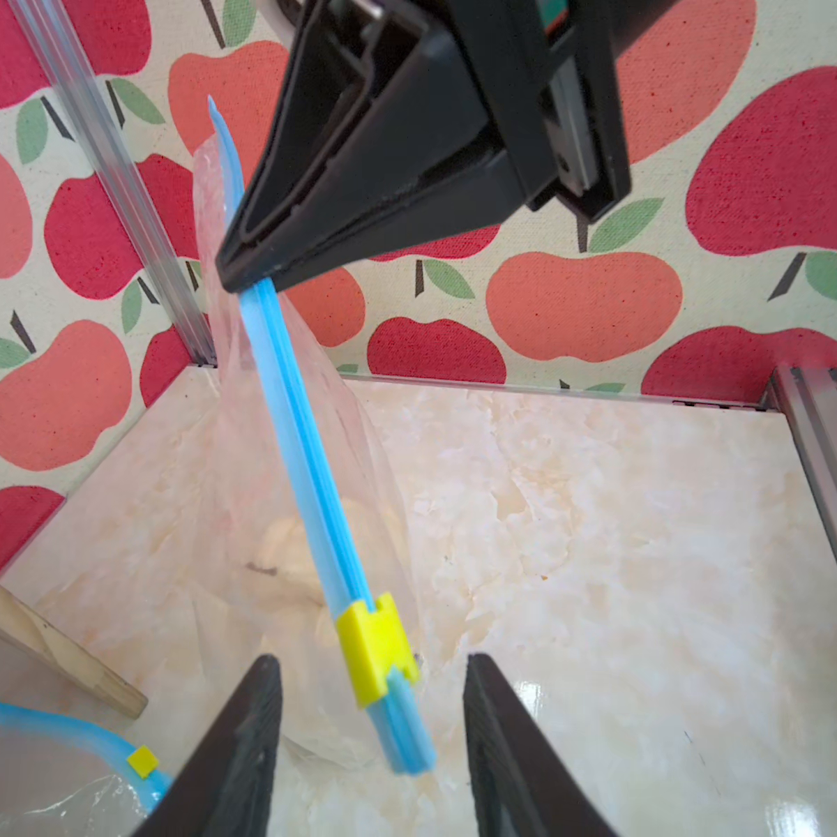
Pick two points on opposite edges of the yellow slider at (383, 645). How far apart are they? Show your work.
Actual size ≈ 1.3 cm
Endpoints: (346, 660), (407, 637)
Size in pixels = sqrt((407 - 346)^2 + (660 - 637)^2) = 65 px
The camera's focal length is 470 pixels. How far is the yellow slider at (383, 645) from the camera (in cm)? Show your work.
Distance = focal length * actual size / size in pixels = 470 * 1.3 / 65 = 9.4 cm
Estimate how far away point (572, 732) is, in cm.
29.4
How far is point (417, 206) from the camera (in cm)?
9.5
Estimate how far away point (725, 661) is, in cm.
30.5
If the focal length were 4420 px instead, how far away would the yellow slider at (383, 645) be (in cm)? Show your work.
Distance = focal length * actual size / size in pixels = 4420 * 1.3 / 65 = 88.4 cm
